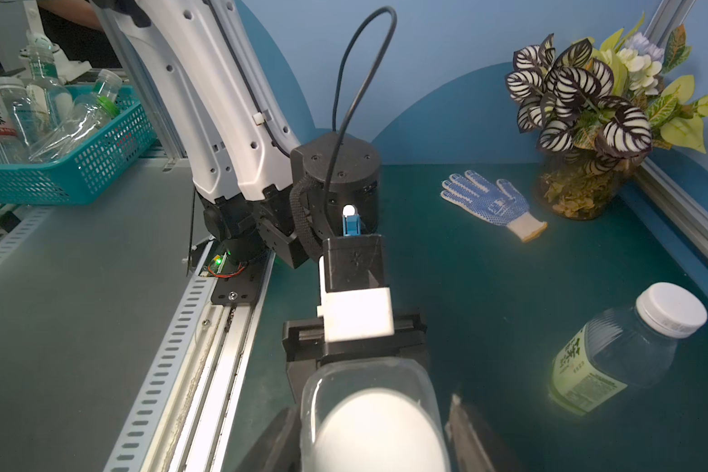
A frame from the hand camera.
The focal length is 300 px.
The slim bottle sits two hundred ninety-six millimetres from the gripper's fingertips.
The distance from the camera to the white cap is two hundred forty-eight millimetres.
Relative to the end effector, the white cap falls on the right.
